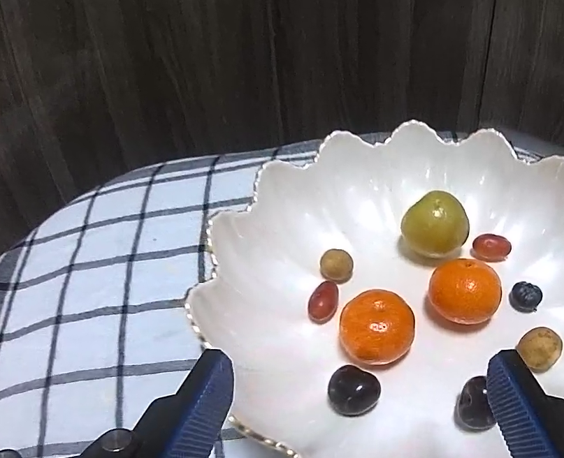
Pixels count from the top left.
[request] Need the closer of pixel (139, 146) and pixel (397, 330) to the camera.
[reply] Pixel (397, 330)
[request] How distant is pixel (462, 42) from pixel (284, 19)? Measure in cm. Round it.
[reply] About 32 cm
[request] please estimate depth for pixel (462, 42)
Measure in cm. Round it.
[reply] About 50 cm
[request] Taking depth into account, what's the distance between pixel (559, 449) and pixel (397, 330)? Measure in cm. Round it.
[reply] About 17 cm
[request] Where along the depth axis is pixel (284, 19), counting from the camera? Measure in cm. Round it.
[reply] About 68 cm
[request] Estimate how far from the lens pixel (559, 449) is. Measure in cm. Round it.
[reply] About 6 cm
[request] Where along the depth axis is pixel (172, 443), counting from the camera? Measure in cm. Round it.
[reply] About 8 cm
